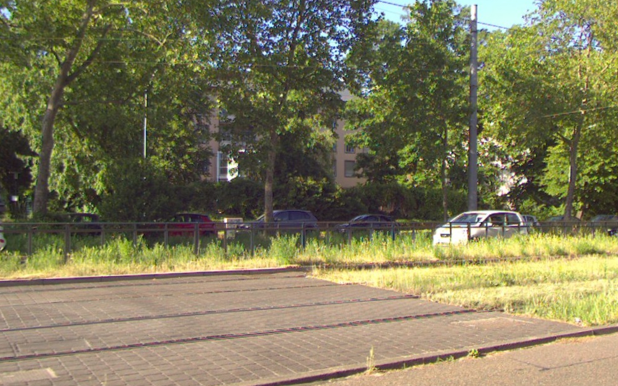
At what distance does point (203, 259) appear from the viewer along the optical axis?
42.0 ft

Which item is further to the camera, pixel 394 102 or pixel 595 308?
pixel 394 102

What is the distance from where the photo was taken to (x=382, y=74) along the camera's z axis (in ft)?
120

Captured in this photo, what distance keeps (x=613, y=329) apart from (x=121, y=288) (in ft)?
22.3

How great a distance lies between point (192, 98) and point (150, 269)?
51040mm

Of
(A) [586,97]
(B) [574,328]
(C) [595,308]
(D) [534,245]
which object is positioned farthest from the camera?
(A) [586,97]

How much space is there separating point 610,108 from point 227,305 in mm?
34408

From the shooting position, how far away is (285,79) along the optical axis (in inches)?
1093

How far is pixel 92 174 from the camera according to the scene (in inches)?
1521

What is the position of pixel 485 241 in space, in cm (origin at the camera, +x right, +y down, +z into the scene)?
(484, 130, 1719)

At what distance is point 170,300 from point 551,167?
53987 millimetres

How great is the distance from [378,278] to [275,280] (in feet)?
5.95

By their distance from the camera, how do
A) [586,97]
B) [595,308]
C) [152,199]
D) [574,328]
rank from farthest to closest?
[586,97], [152,199], [595,308], [574,328]

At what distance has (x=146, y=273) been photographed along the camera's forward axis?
37.1 ft

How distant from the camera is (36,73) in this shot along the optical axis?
115 feet

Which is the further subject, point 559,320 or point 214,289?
point 214,289

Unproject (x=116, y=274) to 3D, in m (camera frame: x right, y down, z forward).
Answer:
(-3.54, 1.44, 11.03)

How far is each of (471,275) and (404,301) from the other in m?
3.20

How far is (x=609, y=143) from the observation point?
4984cm

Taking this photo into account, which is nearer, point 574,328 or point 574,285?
point 574,328

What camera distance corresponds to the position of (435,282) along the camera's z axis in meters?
10.4

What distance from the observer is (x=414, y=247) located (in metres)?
15.9

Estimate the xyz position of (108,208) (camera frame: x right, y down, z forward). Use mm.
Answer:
(-7157, 521, 21293)
